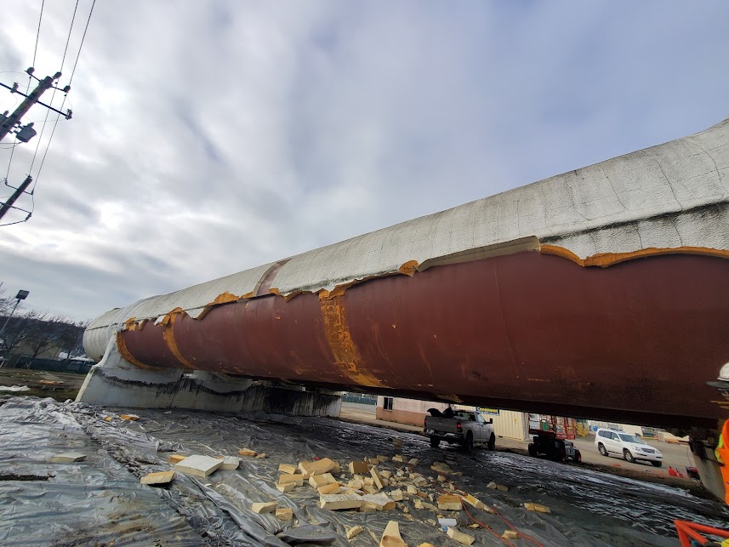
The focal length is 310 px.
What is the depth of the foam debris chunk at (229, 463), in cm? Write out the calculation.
Endpoints: (219, 458), (240, 459)
Actual size ≈ 32.6 cm
Size in the image = √((240 − 219)² + (459 − 458)²) = 21 px
Distance = focal length × actual size / size in the image = 310 × 32.6 / 21 = 481.2 cm
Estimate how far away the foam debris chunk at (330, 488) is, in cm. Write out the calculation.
Endpoints: (317, 490), (340, 487)
Actual size ≈ 29.6 cm
Size in the image = √((340 − 317)² + (490 − 487)²) = 23 px
Distance = focal length × actual size / size in the image = 310 × 29.6 / 23 = 399.0 cm
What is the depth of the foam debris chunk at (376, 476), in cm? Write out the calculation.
Endpoints: (371, 467), (382, 488)
Actual size ≈ 35.9 cm
Size in the image = √((382 − 371)² + (488 − 467)²) = 24 px
Distance = focal length × actual size / size in the image = 310 × 35.9 / 24 = 463.7 cm
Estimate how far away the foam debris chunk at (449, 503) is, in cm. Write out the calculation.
Endpoints: (436, 502), (462, 503)
Actual size ≈ 34.4 cm
Size in the image = √((462 − 436)² + (503 − 502)²) = 26 px
Distance = focal length × actual size / size in the image = 310 × 34.4 / 26 = 410.2 cm
